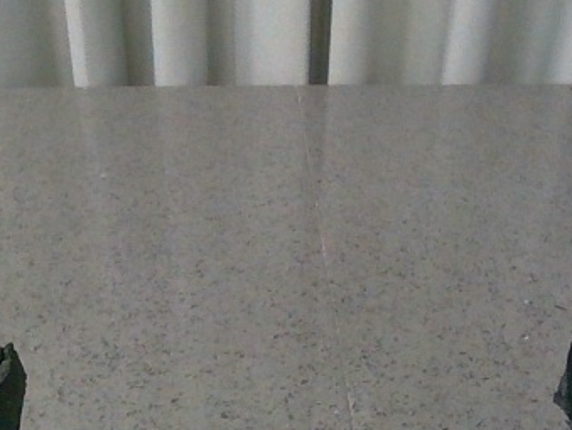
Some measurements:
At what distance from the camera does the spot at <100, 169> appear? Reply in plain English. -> The spot at <100, 169> sits about 510 millimeters away.
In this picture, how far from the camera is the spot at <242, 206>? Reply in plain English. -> I'd say 469 millimeters.
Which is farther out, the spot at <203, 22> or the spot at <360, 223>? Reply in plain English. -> The spot at <203, 22> is the farther one.
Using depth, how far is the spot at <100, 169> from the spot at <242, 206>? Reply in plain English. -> My estimate is 124 millimeters.
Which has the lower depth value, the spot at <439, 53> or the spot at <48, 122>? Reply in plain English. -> The spot at <48, 122> is closer.
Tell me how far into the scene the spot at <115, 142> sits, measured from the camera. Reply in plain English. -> The depth is 554 millimeters.
